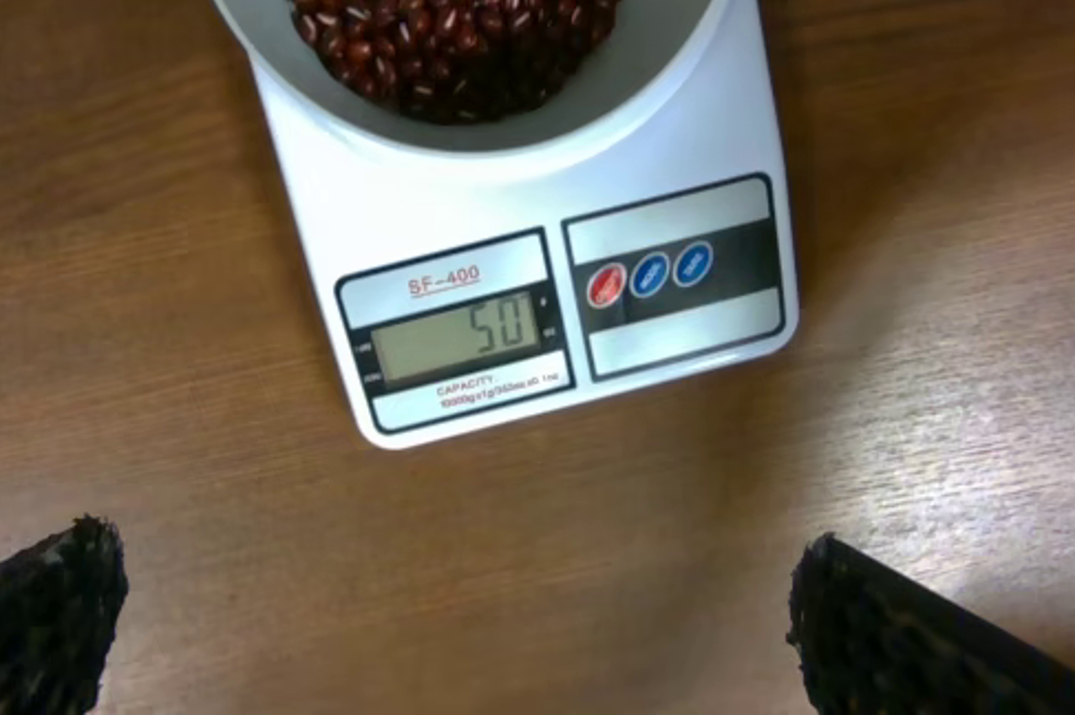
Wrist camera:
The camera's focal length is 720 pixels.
Does the display located at 486,329 stretch wider than 0.03 m? Reply YES or NO.
Answer: NO
Which is nearest the camera out of the display located at 486,329 and the white bowl?
Answer: The white bowl is in front.
How distant is the white bowl located at 630,78 from the white scale located at 530,296?
Answer: Just about 0.082 m.
